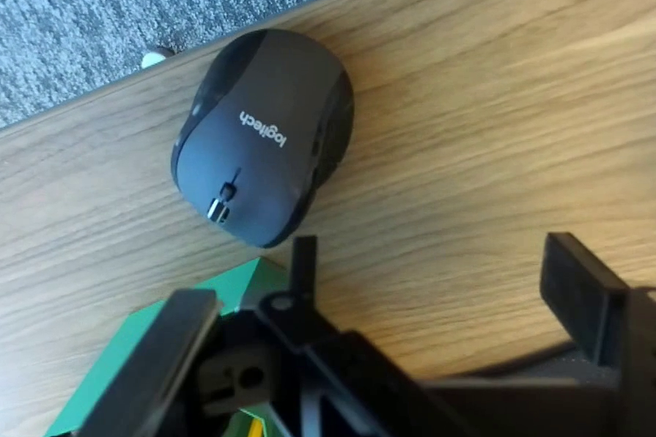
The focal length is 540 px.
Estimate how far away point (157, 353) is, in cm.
10.2
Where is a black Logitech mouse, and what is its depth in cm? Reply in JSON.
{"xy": [260, 147], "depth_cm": 21.4}
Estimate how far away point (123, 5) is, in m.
1.012
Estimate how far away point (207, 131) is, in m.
0.218
